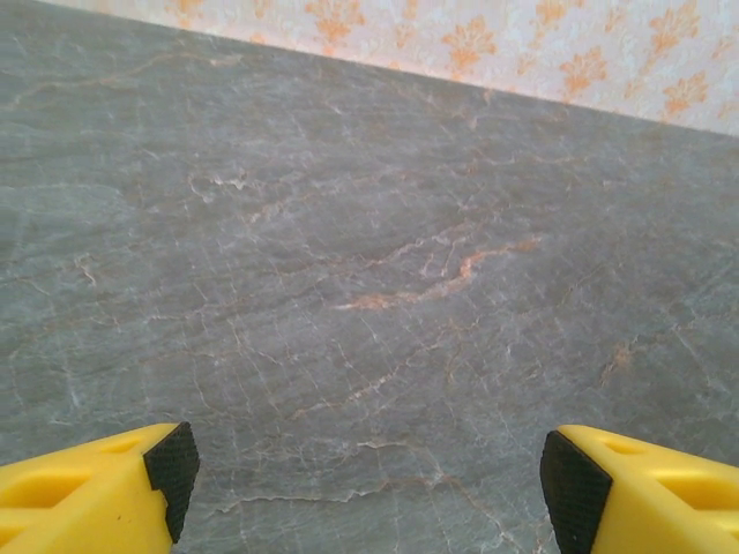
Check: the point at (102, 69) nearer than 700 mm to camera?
Yes.
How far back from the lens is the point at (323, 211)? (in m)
0.309 m.
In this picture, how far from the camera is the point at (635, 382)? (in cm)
27.7 cm.
